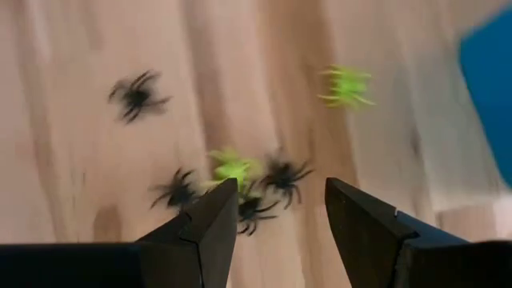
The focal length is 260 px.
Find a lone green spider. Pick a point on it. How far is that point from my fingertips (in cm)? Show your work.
Where the fingertips would meet: at (286, 187), depth ~ 10.9 cm
Lone green spider: at (345, 85), depth ~ 16.0 cm
Ahead = object depth - fingertip depth = 16.0 - 10.9 = 5.1 cm
Right of the fingertips ~ 4.1 cm
Down from the fingertips ~ -5.5 cm
Straight-line distance = sqrt(ahead**2 + right**2 + down**2) = sqrt(5.1**2 + 4.1**2 + (-5.5)**2) = 8.5 cm
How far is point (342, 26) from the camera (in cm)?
16.0
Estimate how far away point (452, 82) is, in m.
0.163
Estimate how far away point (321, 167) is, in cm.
15.8
